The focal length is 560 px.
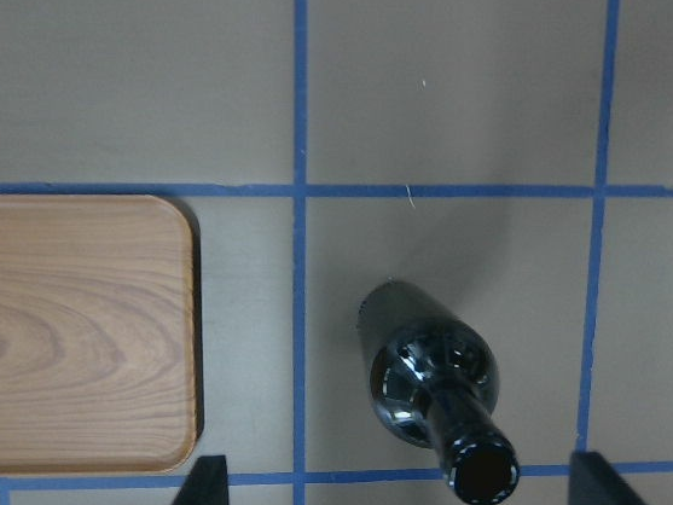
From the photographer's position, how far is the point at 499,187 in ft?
1.458

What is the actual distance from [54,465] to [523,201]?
1.428ft

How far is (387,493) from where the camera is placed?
0.470m

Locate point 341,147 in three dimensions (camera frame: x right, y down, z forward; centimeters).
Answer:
(0.4, -8.2, 43.8)

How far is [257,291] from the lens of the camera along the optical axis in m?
0.448

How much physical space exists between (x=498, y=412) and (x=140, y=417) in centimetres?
29.4

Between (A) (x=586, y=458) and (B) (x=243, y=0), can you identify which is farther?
(B) (x=243, y=0)

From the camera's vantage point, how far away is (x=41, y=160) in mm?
433

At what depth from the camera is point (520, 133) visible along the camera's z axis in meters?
0.440

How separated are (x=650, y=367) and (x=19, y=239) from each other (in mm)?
522

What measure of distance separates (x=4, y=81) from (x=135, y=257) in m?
0.162

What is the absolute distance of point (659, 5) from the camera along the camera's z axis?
0.433 m

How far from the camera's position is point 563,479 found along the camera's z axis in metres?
0.472

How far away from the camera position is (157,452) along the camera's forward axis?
456mm

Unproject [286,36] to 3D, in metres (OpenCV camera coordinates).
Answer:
(-0.037, -0.163, 0.428)

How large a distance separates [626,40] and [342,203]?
25.7 centimetres

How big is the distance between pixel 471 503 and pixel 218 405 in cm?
28.9

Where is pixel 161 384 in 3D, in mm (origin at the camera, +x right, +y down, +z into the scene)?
(-140, 106, 451)

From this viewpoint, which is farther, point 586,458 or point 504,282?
point 504,282

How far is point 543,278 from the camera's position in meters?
0.453

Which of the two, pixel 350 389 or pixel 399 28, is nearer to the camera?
pixel 399 28
